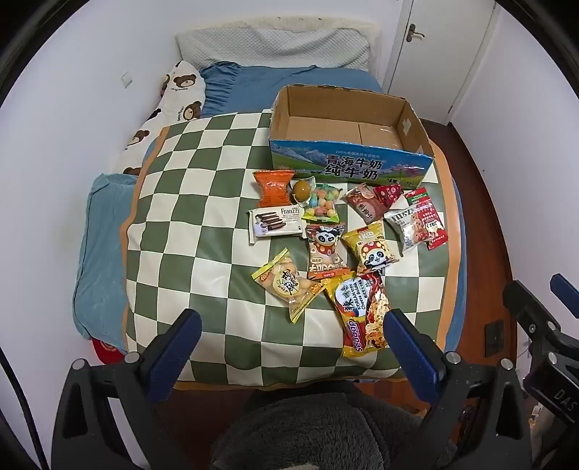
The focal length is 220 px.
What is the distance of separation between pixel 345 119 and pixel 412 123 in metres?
0.19

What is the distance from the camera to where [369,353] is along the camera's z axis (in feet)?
1.27

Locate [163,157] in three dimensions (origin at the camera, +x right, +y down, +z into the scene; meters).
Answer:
(-0.347, -0.249, 0.523)

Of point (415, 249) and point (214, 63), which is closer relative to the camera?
point (415, 249)

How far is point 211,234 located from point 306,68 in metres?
1.52

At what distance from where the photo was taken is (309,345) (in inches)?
15.57

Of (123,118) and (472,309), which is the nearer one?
(123,118)

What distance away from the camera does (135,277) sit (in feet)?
1.42

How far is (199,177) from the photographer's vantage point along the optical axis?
1.591 feet

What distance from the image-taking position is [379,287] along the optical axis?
38.6 centimetres

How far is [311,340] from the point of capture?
39.7 cm

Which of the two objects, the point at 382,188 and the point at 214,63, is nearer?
the point at 382,188

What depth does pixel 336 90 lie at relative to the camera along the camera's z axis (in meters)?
0.46

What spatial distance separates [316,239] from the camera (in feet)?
1.39

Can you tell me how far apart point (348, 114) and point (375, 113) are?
7.6 cm

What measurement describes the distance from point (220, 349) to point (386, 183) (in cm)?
49.0

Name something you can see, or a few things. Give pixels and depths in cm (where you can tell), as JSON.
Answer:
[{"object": "white Franzzi wafer pack", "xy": [277, 226], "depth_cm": 43.8}, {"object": "yellow biscuit bag", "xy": [290, 286], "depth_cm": 40.3}, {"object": "green-and-white checked mat", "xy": [203, 203], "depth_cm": 46.8}, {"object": "bear-print pillow", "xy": [170, 105], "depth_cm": 98.7}, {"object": "open cardboard milk box", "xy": [347, 159], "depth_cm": 39.1}, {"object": "white pillow", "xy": [275, 47]}]

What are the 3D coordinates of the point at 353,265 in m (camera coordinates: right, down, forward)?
(0.129, 0.039, 0.422)
